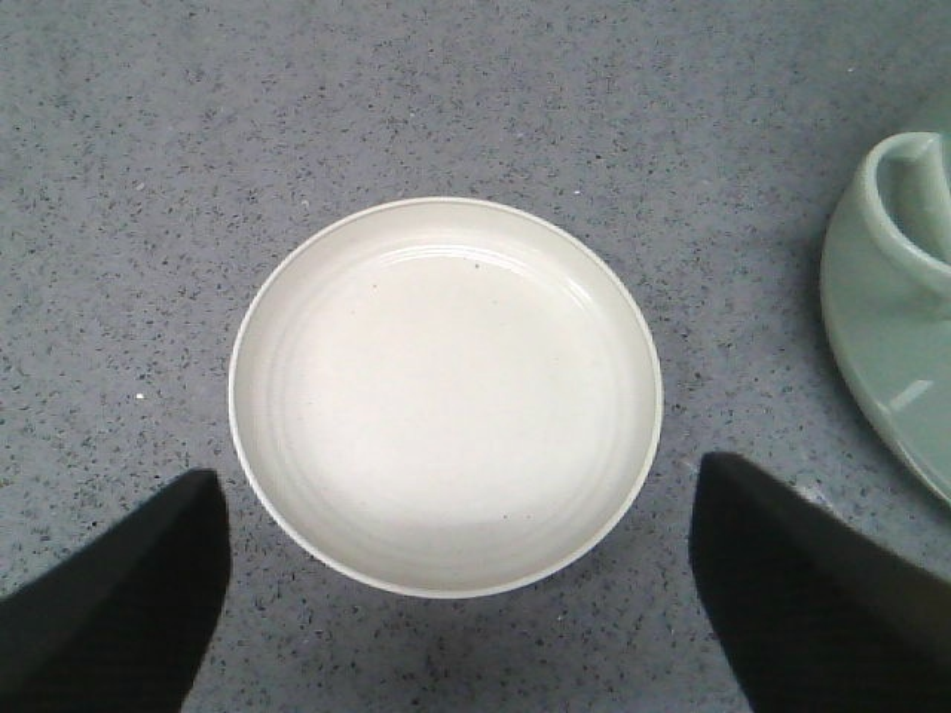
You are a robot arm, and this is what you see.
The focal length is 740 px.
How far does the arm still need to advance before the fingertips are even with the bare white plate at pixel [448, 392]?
Looks like 0.208 m.

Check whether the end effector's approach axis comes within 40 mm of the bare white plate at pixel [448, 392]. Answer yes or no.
no

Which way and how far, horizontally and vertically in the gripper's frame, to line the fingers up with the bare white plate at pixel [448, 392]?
The gripper should go 0.001 m to the left and 0.084 m down.

